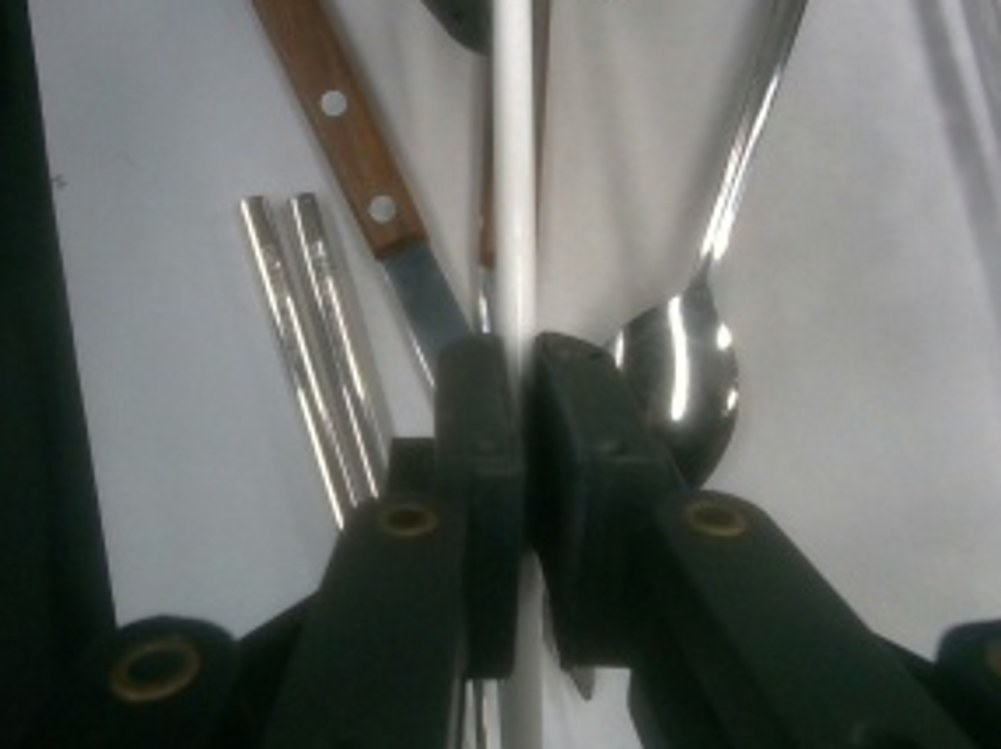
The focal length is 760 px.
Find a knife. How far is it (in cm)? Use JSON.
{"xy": [330, 106], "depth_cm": 18.0}
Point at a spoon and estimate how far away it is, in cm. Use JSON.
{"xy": [677, 344], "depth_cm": 17.4}
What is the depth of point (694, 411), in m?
0.17
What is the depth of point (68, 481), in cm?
23.1
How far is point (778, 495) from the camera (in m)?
0.18
